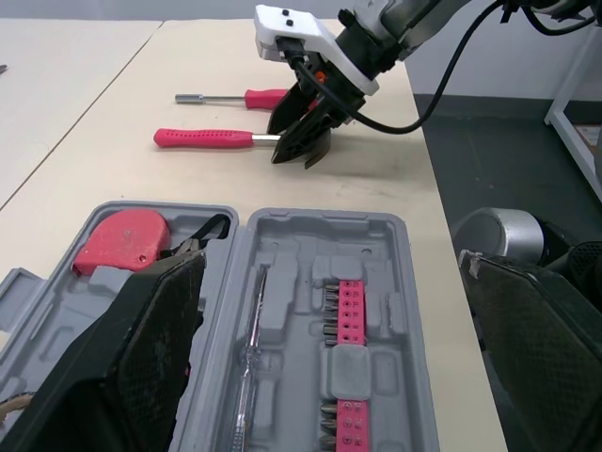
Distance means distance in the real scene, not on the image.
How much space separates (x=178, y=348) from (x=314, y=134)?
10.95 inches

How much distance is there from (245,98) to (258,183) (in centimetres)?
13.1

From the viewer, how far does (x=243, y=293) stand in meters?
0.24

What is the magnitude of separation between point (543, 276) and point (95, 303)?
253 millimetres

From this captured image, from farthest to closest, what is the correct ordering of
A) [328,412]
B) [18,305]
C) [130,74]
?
[130,74]
[18,305]
[328,412]

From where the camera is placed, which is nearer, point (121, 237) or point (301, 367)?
point (301, 367)

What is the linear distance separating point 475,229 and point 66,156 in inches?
16.80

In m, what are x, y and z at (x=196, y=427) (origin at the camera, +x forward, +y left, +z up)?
(0.187, 0.055, -0.103)

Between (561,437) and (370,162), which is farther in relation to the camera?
(370,162)

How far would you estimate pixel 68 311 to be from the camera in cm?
24.0

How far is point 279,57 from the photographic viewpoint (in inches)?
11.27

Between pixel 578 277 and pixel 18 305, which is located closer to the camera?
pixel 18 305

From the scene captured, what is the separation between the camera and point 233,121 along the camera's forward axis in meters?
0.40

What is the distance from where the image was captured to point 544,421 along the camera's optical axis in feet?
0.23

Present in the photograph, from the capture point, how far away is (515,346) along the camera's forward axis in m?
0.08

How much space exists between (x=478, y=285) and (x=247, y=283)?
174mm

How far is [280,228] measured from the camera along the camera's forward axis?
0.28 m

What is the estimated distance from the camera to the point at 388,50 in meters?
0.29

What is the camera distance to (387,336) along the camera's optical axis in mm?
224

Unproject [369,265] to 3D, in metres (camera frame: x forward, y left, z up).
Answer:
(0.261, -0.046, -0.028)

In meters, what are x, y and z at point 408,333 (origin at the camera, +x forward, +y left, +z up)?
(0.219, -0.062, -0.064)

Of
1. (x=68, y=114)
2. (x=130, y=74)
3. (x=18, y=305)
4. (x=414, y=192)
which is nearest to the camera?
(x=18, y=305)

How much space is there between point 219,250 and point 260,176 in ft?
0.33
